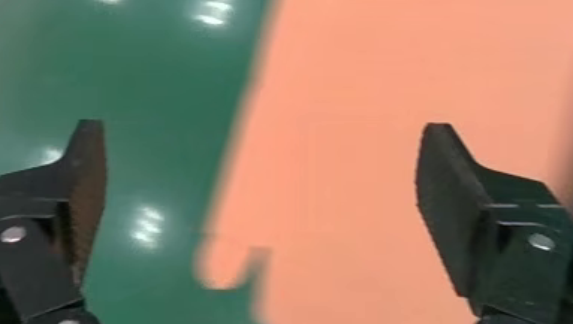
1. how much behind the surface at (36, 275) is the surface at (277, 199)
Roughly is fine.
17 inches
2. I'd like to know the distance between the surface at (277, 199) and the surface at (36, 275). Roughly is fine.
18 inches
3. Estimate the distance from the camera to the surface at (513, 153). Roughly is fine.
17 inches
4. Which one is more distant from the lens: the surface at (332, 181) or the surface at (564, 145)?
the surface at (332, 181)
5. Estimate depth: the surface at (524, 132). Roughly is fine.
17 inches
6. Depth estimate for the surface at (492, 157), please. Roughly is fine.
17 inches
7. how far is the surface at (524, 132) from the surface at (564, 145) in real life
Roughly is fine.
1 inch
